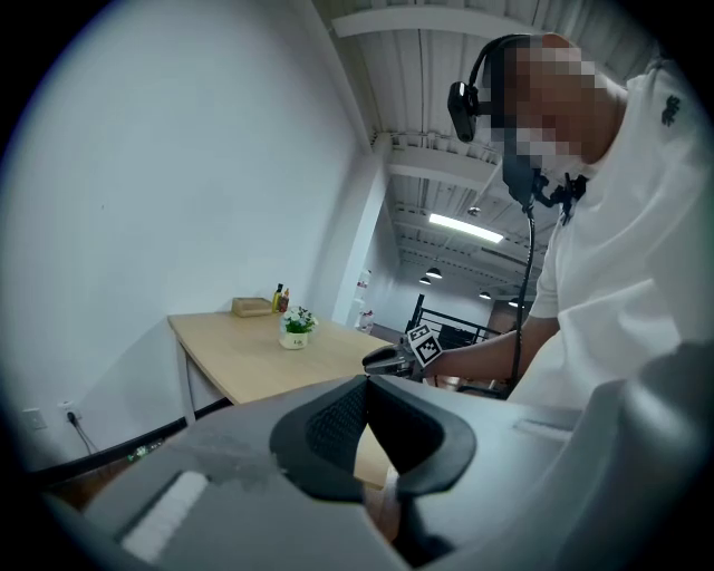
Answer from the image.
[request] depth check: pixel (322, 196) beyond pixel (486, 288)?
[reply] no
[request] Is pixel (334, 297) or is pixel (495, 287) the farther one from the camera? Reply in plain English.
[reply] Pixel (495, 287).
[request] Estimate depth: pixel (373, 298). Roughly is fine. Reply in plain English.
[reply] 4.1 m or so.
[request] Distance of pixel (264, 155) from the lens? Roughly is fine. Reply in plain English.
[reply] That's 0.7 m.
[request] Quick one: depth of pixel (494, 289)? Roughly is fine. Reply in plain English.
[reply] Somewhere near 4.1 m.
